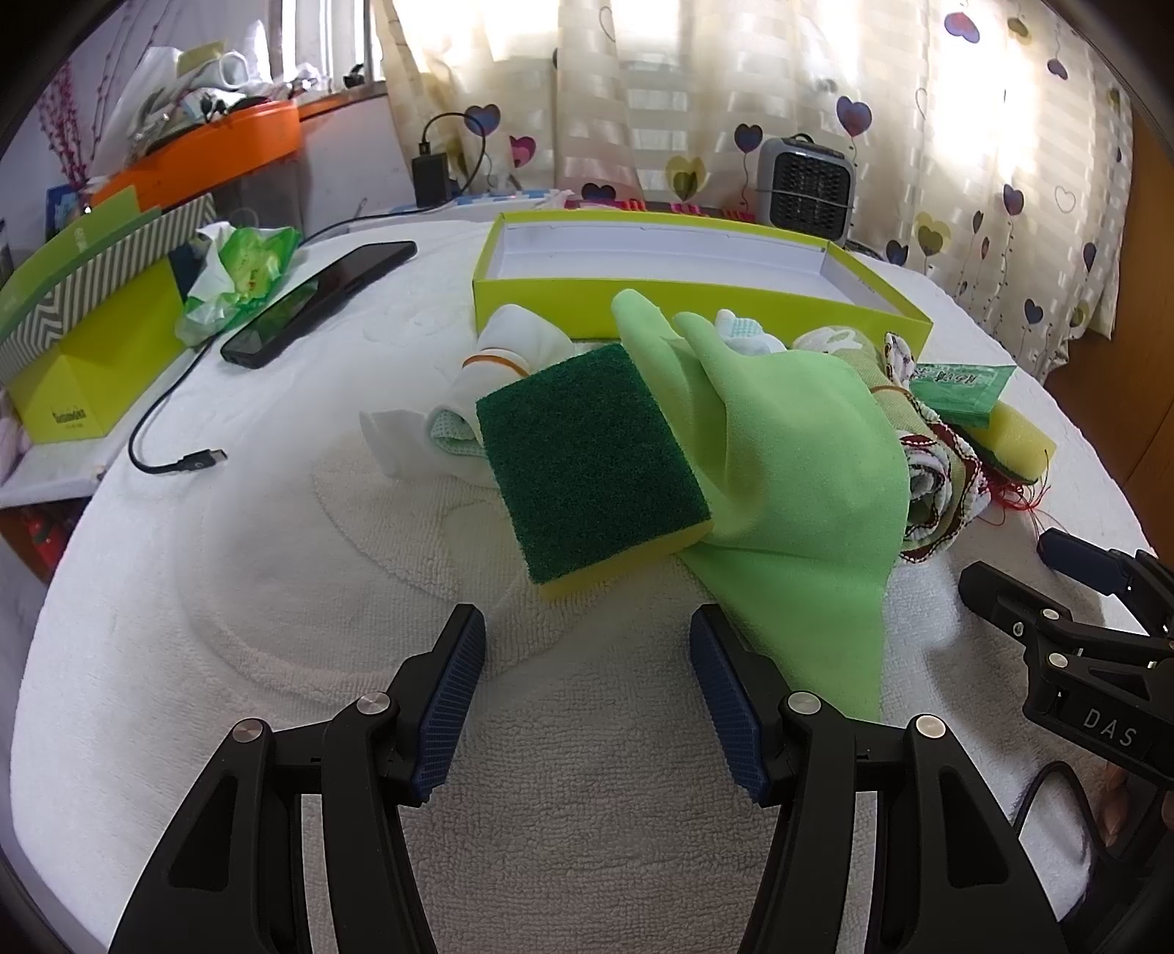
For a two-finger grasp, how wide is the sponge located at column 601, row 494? 44 millimeters.
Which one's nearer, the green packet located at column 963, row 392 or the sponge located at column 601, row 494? The sponge.
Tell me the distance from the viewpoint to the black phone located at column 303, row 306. 245 millimeters.
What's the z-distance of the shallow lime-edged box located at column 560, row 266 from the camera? 284 millimeters.
